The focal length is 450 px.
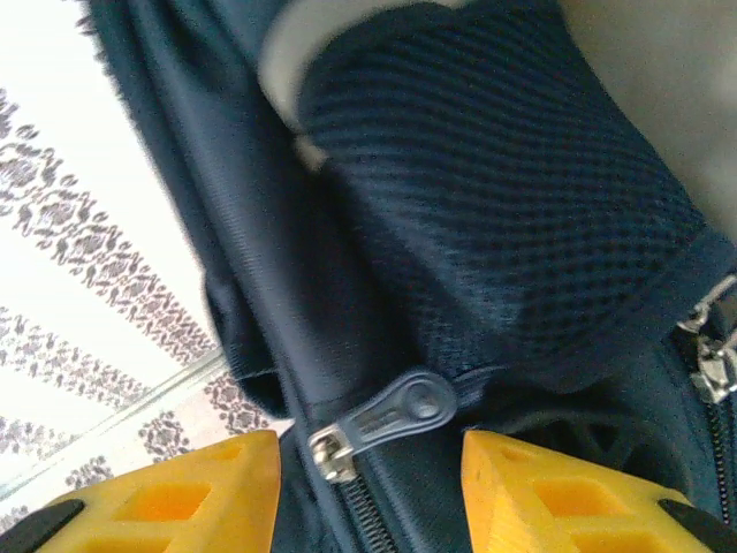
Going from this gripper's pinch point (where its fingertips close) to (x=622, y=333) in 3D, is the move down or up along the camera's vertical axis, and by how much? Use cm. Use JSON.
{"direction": "up", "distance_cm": 2.6}

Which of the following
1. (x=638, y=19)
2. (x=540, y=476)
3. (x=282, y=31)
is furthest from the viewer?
(x=638, y=19)

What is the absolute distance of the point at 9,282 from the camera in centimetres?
43.8

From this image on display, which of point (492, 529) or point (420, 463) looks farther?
point (420, 463)

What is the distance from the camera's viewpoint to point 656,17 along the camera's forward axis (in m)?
0.114

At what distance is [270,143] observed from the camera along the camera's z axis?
0.122 metres

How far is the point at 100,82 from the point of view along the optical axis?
0.340 metres

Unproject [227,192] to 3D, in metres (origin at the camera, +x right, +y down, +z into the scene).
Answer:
(-0.038, -0.024, 0.121)

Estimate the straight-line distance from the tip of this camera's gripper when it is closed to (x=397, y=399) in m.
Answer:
0.013

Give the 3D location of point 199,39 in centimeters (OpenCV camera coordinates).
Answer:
(-4.7, -6.8, 12.6)

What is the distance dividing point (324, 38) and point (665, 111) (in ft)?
0.323

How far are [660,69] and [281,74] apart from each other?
10.1 centimetres

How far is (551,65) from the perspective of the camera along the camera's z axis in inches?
3.77

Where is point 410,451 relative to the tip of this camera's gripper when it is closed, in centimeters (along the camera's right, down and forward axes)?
(0.9, 0.5, 1.3)

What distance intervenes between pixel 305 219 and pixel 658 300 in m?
0.082

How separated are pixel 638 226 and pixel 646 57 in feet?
0.216

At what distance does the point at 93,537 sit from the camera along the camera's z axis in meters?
0.056

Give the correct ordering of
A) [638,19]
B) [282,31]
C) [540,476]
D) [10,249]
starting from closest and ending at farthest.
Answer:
[540,476] → [282,31] → [638,19] → [10,249]

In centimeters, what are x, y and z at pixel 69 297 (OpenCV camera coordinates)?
(-33.8, 1.9, 50.7)

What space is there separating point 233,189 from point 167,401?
845 mm

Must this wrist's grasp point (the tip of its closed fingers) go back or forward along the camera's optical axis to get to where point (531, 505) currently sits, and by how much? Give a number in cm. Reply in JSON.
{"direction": "back", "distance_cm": 3.0}

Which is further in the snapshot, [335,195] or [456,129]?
[335,195]

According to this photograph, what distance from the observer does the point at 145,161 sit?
0.425 meters

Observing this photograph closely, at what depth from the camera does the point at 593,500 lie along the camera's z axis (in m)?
0.070

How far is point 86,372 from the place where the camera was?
654mm

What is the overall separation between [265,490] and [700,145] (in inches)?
5.45

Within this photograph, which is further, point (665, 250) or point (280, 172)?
point (280, 172)
